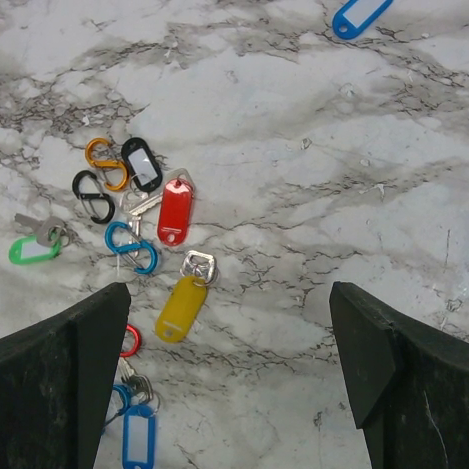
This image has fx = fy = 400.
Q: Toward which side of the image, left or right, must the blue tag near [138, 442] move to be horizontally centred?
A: right
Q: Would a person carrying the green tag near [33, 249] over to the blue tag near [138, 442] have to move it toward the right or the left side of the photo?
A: right
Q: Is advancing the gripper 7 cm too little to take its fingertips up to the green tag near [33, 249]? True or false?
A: True.
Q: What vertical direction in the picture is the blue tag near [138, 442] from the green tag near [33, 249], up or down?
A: down
